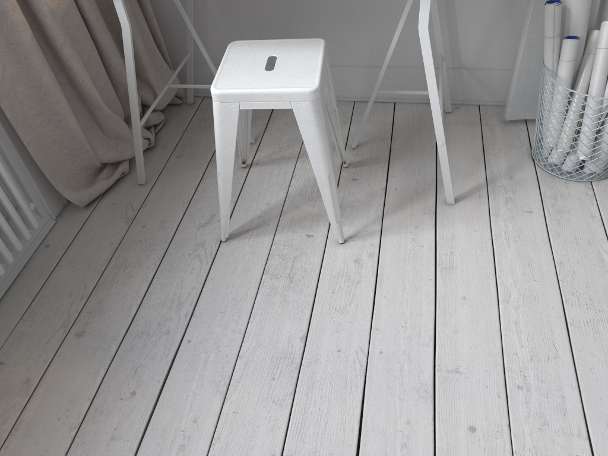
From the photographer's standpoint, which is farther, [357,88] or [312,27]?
[357,88]

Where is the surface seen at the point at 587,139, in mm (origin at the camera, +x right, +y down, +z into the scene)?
(906, -278, 1683)

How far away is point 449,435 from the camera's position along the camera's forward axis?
48.7 inches

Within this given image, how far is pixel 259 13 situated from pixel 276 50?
2.16 feet

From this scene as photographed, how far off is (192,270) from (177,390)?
1.35 ft

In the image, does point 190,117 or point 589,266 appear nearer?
point 589,266

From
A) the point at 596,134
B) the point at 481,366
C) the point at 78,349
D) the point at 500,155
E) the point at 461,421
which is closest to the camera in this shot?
the point at 461,421

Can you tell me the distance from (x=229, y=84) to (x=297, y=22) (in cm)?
82

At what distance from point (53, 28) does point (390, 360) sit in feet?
4.48

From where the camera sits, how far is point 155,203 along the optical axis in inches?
75.1

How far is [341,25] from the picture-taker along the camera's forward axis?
2.08m

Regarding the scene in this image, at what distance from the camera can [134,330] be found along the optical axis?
59.7 inches

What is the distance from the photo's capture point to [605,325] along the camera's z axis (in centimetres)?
141

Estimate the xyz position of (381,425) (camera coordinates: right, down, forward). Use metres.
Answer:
(0.19, 0.48, 1.27)

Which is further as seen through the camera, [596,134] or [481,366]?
[596,134]

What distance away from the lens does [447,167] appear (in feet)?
5.54

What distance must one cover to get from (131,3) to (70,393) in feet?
4.64

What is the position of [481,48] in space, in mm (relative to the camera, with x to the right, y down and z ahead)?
(691, -691, 2047)

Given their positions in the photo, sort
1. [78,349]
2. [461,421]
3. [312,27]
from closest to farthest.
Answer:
[461,421] → [78,349] → [312,27]

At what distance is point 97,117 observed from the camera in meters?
1.85

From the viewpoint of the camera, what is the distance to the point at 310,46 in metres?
1.55

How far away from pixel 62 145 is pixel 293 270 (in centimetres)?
90

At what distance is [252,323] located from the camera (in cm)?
151
